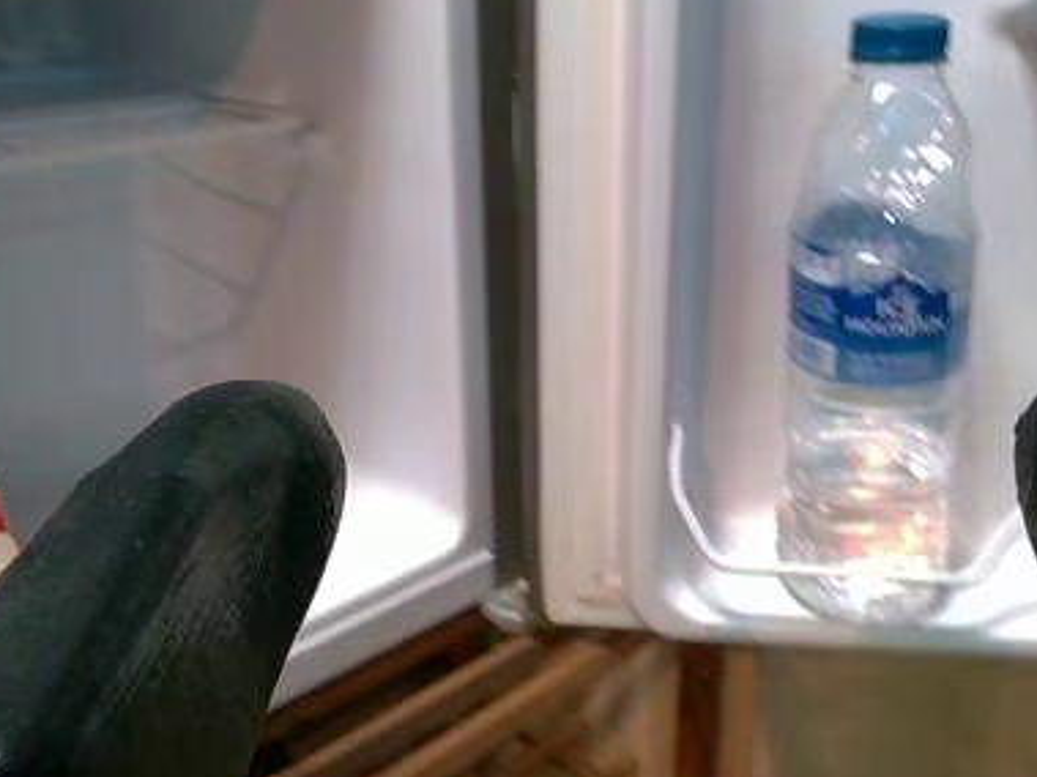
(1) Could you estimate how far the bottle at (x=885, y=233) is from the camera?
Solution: The bottle at (x=885, y=233) sits about 35.4 cm away.
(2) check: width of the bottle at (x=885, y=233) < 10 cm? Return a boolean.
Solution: True
